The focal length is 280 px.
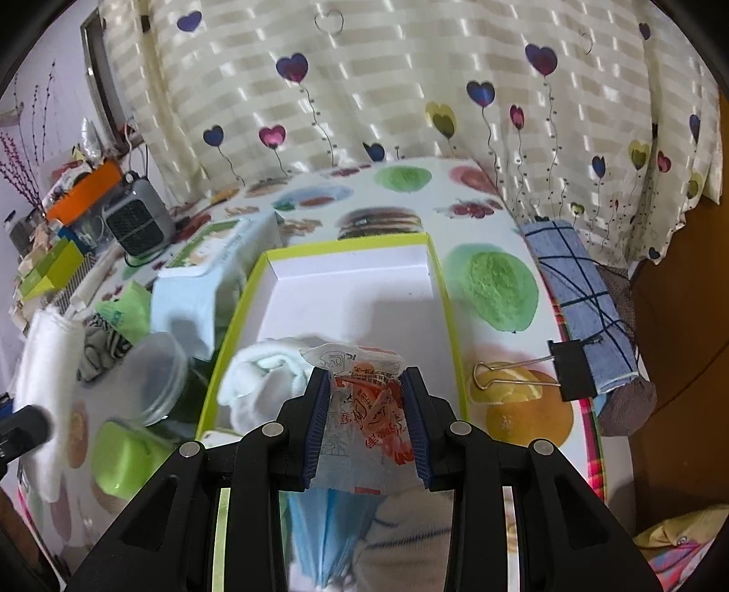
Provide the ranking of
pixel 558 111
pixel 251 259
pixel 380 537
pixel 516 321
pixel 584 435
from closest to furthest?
pixel 380 537, pixel 584 435, pixel 516 321, pixel 251 259, pixel 558 111

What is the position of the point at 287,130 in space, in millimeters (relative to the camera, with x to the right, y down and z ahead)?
(-141, -331, 440)

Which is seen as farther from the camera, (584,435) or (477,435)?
(584,435)

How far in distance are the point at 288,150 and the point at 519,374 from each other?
1.706ft

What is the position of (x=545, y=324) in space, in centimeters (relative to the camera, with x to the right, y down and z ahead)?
(14.4, 1.4, 18.7)

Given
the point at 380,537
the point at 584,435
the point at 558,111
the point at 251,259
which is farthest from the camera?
the point at 558,111

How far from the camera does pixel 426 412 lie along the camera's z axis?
0.283ft

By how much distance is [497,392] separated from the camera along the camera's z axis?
6.39 inches

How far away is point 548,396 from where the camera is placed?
0.150 m

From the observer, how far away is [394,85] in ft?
1.211

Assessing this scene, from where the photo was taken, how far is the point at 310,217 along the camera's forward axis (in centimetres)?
35.0

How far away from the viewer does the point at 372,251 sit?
24.2 centimetres

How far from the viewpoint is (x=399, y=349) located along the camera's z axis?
0.196 meters

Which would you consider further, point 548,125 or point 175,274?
point 548,125

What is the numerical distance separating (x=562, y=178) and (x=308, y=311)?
0.577 m

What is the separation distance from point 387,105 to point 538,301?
412mm

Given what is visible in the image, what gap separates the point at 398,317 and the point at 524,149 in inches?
18.03

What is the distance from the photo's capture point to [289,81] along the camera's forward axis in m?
0.385

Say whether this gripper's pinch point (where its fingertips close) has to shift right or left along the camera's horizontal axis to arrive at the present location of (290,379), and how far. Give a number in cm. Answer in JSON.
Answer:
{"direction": "left", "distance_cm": 3.8}

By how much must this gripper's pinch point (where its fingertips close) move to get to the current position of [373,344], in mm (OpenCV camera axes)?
(7, -8, 72)

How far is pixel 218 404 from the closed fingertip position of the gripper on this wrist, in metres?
0.104

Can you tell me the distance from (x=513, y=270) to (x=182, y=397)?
0.911ft

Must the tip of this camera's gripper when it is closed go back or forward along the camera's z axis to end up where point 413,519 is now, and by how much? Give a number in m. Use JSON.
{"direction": "back", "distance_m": 0.042}

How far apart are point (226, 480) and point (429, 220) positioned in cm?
29.9

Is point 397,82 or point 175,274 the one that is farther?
point 397,82

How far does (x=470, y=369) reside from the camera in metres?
0.178

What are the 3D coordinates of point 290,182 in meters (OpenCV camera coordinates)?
(-0.127, -0.218, 0.454)
